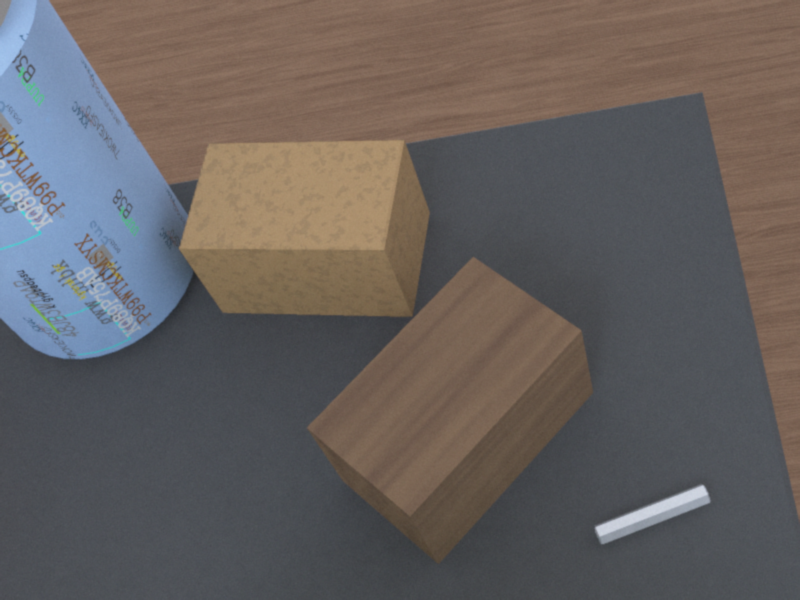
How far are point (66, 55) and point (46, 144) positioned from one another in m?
0.03

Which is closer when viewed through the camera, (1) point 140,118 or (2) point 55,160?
(2) point 55,160

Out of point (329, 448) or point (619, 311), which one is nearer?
point (329, 448)

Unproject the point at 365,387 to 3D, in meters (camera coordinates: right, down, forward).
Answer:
(-0.010, 0.025, 0.347)

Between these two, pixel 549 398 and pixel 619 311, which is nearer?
pixel 549 398

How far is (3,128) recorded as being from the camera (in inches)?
12.85

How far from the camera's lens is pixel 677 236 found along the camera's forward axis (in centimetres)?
39.6

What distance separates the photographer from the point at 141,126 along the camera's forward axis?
5.702 feet

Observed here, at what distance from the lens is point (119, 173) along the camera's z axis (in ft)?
1.22

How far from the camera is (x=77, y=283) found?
381 mm

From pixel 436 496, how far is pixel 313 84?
1.43 meters

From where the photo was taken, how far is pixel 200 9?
6.027 ft

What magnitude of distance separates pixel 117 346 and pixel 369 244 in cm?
10.4

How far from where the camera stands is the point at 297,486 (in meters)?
0.38

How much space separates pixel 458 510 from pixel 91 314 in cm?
14.0

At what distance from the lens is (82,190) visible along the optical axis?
35.9 cm

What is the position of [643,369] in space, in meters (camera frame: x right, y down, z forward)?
(0.076, 0.022, 0.375)
